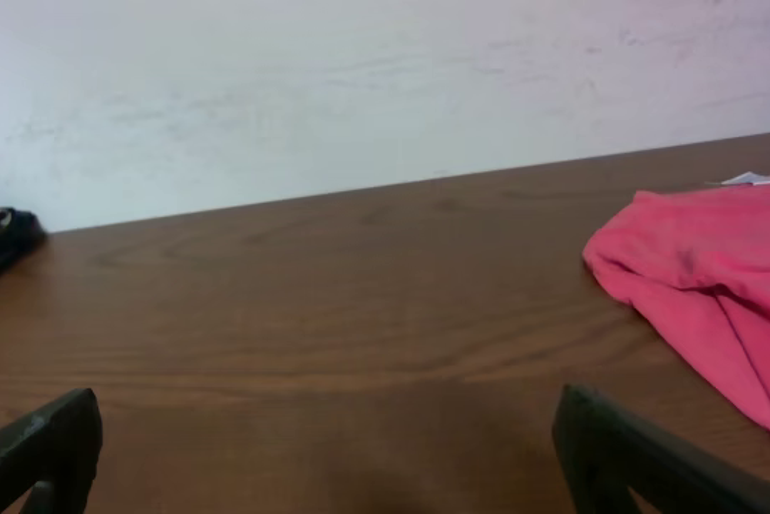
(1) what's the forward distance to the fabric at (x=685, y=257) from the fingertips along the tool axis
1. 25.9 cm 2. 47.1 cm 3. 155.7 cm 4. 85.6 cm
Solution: 1. 25.9 cm
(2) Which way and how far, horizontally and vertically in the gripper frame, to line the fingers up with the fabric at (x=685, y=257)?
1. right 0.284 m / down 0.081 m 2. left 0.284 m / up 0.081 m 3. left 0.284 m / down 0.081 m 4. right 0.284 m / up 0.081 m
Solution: 1. right 0.284 m / down 0.081 m
